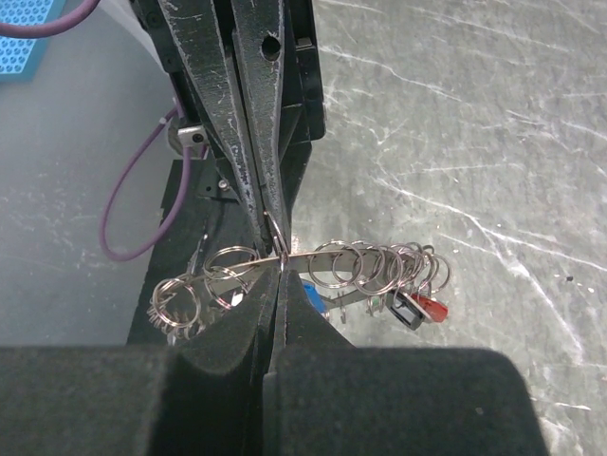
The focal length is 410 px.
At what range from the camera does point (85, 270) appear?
47.7cm

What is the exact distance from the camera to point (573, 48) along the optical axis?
0.46 metres

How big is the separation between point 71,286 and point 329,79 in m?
0.40

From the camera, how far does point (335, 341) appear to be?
0.268 feet

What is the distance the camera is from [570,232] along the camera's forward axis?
394mm

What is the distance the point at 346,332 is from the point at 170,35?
30.8cm

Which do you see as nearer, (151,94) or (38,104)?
(151,94)

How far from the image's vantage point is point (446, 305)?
1.288 ft

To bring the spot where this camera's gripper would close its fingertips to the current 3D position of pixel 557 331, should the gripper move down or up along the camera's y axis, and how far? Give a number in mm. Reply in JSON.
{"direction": "down", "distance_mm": 74}

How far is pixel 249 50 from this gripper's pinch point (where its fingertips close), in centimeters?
8.8

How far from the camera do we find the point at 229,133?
0.16m

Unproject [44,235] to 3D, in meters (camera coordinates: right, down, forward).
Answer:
(-0.326, 0.009, 0.507)

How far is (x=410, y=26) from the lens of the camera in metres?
0.52

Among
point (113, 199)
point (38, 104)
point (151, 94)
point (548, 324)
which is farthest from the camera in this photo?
point (38, 104)

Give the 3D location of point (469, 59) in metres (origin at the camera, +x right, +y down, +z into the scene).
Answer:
(0.194, -0.198, 0.483)

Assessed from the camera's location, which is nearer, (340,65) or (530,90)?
(530,90)

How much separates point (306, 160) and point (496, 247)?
0.27 meters

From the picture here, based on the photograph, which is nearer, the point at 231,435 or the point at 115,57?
the point at 231,435

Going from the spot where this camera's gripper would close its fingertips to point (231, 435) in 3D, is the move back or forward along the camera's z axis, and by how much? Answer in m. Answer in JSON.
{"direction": "back", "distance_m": 0.093}

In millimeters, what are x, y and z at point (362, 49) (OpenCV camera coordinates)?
(75, -224, 518)

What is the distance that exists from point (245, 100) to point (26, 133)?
56.5cm

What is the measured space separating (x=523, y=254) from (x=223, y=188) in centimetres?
31.8

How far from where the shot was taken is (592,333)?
14.24 inches

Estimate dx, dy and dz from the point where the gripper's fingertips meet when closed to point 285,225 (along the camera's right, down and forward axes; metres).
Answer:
(0.001, -0.019, 0.017)

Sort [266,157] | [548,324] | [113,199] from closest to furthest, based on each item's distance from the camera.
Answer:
[266,157]
[548,324]
[113,199]

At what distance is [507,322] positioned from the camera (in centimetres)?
37.8

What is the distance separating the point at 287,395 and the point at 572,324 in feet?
1.38
